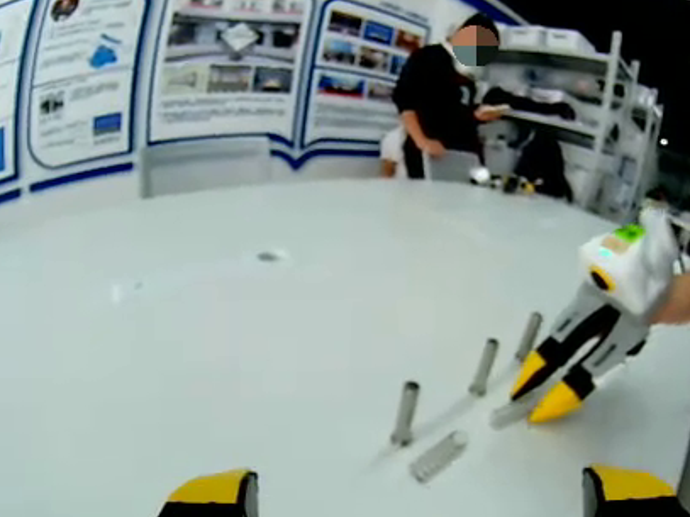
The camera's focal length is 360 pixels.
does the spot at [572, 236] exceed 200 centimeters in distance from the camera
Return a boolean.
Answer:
false
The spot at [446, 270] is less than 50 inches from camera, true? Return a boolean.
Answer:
true
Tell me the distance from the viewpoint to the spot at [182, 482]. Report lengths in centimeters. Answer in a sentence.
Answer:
The z-distance from the camera to the spot at [182, 482] is 20.0 centimeters.
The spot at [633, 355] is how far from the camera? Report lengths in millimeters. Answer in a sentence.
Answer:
Along the camera's viewing axis, the spot at [633, 355] is 221 millimeters out.
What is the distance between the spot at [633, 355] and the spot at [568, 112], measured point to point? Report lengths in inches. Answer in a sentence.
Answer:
As the crow flies, the spot at [633, 355] to the spot at [568, 112] is 95.5 inches.
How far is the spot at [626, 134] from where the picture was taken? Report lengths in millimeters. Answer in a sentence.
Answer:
From the lens, the spot at [626, 134] is about 2385 millimeters away.
